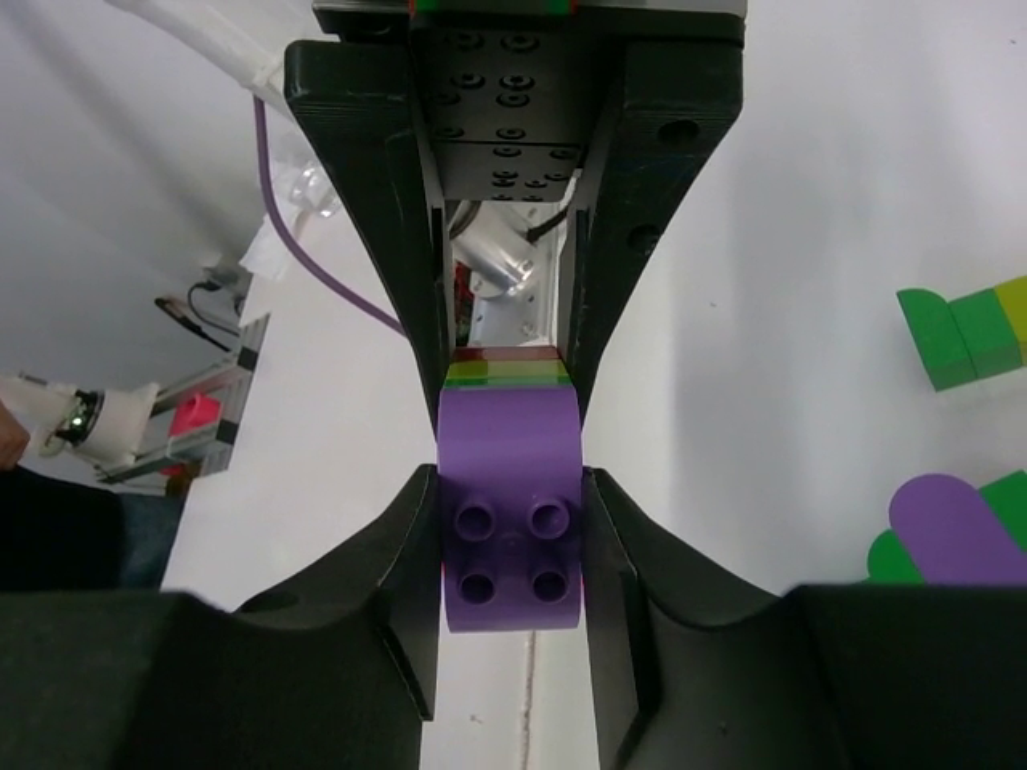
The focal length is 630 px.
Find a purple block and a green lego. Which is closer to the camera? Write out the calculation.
Purple block: pixel (507, 440), depth ~ 14.1 cm
Green lego: pixel (942, 352), depth ~ 30.3 cm
Compare the depths: 14.1 < 30.3
Closer: purple block
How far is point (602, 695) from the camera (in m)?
0.109
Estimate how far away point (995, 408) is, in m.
0.306
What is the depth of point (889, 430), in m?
0.334
